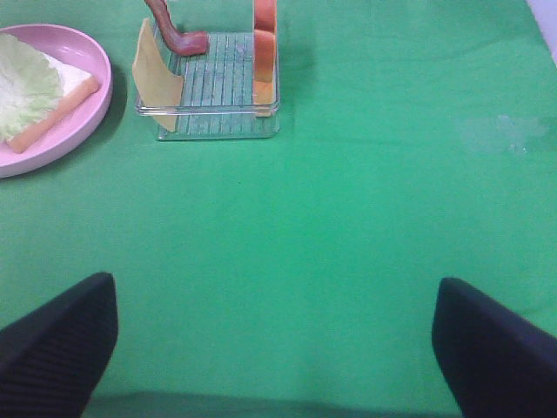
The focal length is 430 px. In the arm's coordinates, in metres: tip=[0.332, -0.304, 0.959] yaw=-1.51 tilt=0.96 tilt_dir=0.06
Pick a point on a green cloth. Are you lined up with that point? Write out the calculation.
Green cloth: at (348, 219)
Where the gripper would land if lowered straight down: (271, 416)
Offset right in the picture ≈ 0.067 m
Offset up in the picture ≈ 0.150 m
Picture right, in the arm's axes = (cos(yaw), sin(yaw)) = (cos(-1.51), sin(-1.51)) = (0.061, -0.998)
Picture up, in the arm's axes = (-sin(yaw), cos(yaw)) = (0.998, 0.061)
Move = offset right × picture right + offset up × picture up = 0.067 × (0.061, -0.998) + 0.150 × (0.998, 0.061) = (0.154, -0.058) m
Target = tip + move = (0.332, -0.304) + (0.154, -0.058) = (0.486, -0.362) m
Length of the move = √(0.154² + (-0.058)²) = 0.165 m
Lined up (within 0.02 m)? 0.165 ≥ 0.02, so no
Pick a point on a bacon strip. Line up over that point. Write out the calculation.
Bacon strip: at (178, 37)
Where the gripper would land if lowered straight down: (271, 416)
Offset right in the picture ≈ -0.103 m
Offset up in the picture ≈ 0.381 m
Picture right, in the arm's axes = (cos(yaw), sin(yaw)) = (cos(-1.51), sin(-1.51)) = (0.061, -0.998)
Picture up, in the arm's axes = (-sin(yaw), cos(yaw)) = (0.998, 0.061)
Move = offset right × picture right + offset up × picture up = -0.103 × (0.061, -0.998) + 0.381 × (0.998, 0.061) = (0.374, 0.126) m
Target = tip + move = (0.332, -0.304) + (0.374, 0.126) = (0.706, -0.178) m
Length of the move = √(0.374² + 0.126²) = 0.395 m
Lined up to begin with (within 0.02 m)? 0.395 ≥ 0.02, so no
